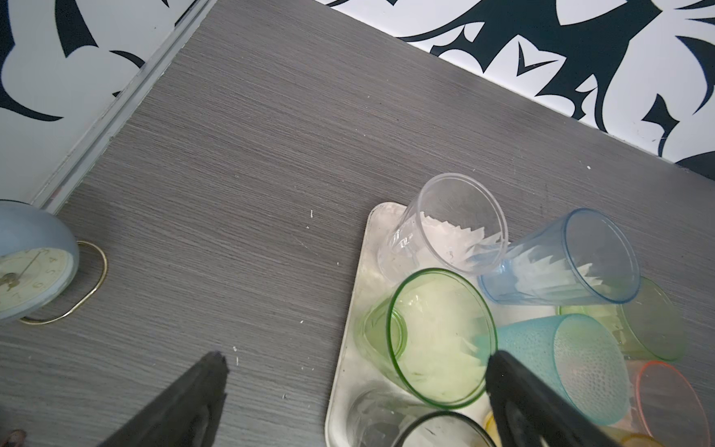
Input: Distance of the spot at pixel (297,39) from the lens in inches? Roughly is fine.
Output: 17 inches.
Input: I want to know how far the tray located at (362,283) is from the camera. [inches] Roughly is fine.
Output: 13 inches.
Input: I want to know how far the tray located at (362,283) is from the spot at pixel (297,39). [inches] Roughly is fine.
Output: 15 inches.
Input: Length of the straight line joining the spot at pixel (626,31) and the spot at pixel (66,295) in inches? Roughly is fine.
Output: 31 inches.
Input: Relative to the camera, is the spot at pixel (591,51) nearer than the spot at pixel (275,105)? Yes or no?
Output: No.
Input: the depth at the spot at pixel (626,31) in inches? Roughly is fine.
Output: 17 inches.
